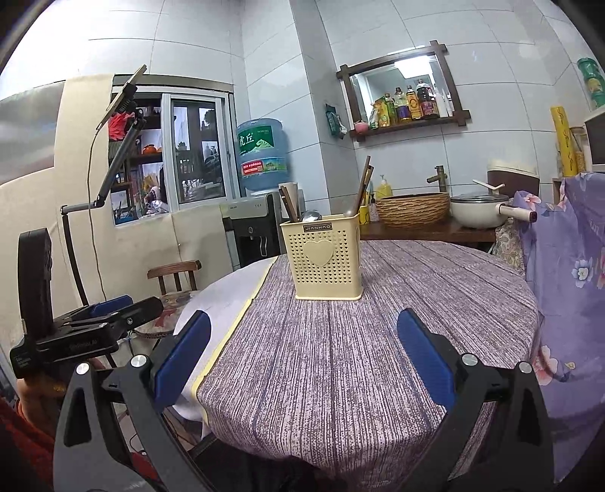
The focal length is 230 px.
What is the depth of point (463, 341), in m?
0.228
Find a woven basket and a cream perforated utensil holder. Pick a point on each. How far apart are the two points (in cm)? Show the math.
Woven basket: pixel (408, 210), depth ≈ 92.1 cm
Cream perforated utensil holder: pixel (322, 250), depth ≈ 41.8 cm
Difference in the image plane ≈ 44.6 cm
Depth difference = 92.1 − 41.8 = 50.3 cm
Straight-line distance = √(difference in the image plane² + depth difference²) = √(44.6² + 50.3²) = 67.2 cm
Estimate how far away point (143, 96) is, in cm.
84.8
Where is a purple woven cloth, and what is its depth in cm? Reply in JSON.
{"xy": [318, 381], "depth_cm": 23.1}
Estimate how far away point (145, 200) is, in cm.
104.3
